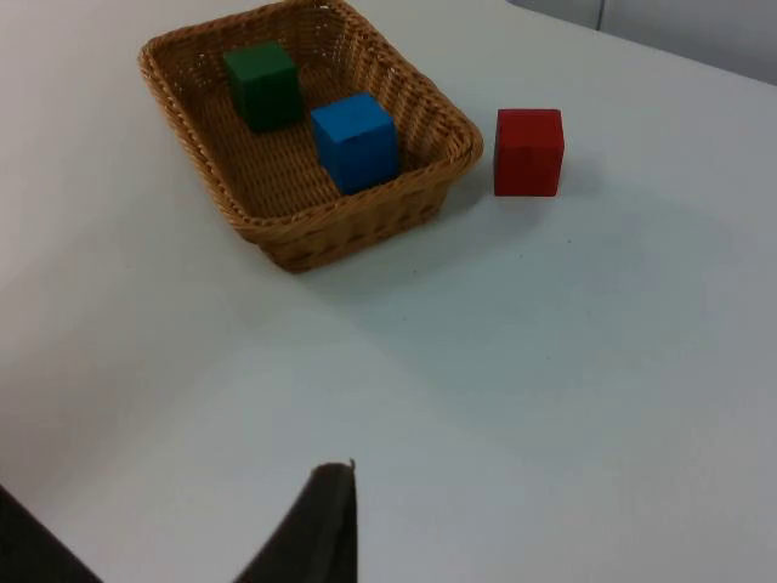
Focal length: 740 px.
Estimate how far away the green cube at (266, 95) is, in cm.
60.9
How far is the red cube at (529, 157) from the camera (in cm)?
56.1
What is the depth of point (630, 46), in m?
0.729
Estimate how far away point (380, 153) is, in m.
0.569
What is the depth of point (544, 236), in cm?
55.9
